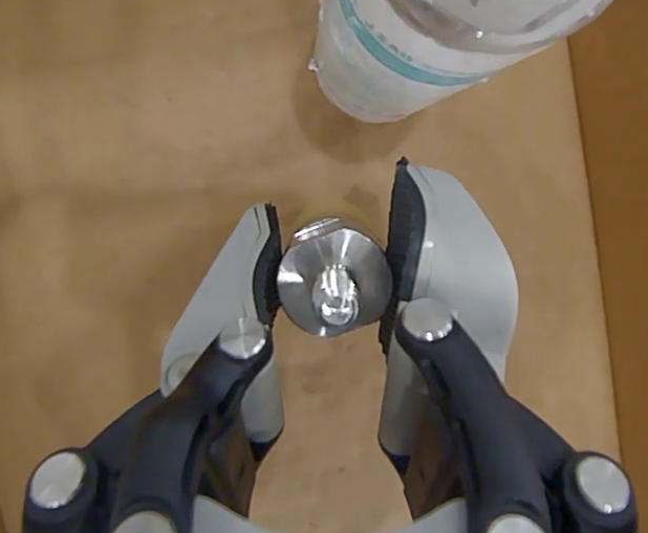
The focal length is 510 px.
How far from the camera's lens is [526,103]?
0.155m

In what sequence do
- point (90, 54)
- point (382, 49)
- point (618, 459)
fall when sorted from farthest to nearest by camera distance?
point (618, 459)
point (90, 54)
point (382, 49)

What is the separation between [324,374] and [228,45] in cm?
10.7

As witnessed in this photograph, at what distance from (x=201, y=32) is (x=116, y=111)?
3.5 centimetres

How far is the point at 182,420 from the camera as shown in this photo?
3.09 inches

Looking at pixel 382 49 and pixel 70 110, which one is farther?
pixel 70 110

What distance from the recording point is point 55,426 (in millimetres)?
163

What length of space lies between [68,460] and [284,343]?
8.9 cm

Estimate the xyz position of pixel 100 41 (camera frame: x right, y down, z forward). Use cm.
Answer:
(-6.7, -6.6, 14.4)

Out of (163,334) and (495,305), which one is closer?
(495,305)

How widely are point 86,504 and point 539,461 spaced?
6.5 cm

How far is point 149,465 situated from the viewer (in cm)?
7.2

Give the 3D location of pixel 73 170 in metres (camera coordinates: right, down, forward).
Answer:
(-0.075, -0.029, 0.150)

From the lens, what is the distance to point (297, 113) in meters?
0.151

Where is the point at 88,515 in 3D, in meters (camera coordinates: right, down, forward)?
(-0.032, 0.034, 0.073)

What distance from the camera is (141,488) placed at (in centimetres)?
6.9

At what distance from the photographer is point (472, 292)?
97 millimetres

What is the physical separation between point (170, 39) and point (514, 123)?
11.1 centimetres

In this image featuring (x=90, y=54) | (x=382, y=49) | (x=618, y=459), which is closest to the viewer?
(x=382, y=49)

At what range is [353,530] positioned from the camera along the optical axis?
17.5 cm

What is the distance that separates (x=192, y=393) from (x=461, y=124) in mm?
117

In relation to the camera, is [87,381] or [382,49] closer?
[382,49]

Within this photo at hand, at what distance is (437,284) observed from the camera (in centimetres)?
9.9
